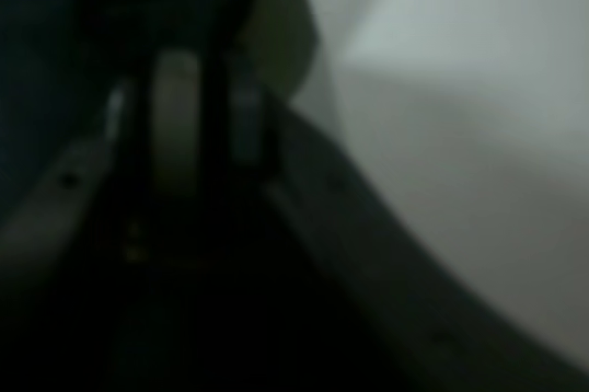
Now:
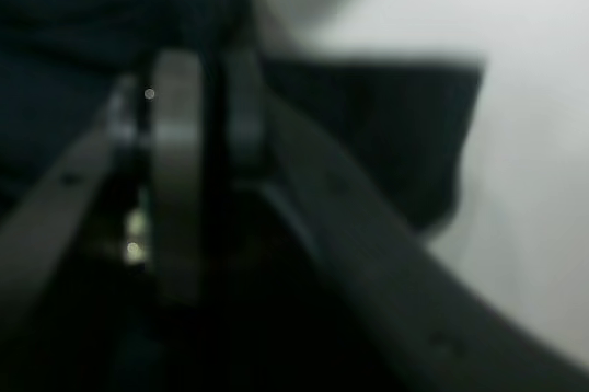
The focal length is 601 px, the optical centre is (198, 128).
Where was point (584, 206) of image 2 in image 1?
out of view
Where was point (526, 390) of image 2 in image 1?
on the gripper
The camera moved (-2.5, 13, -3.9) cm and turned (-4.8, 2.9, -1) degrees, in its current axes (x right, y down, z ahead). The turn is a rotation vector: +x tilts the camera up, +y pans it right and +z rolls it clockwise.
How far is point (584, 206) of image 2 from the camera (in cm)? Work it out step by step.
In image 1: out of view, so can't triangulate
Depth ≈ 15.8 cm
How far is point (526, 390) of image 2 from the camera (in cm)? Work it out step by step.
In image 1: it moves with the camera, so can't triangulate
Depth ≈ 5.2 cm
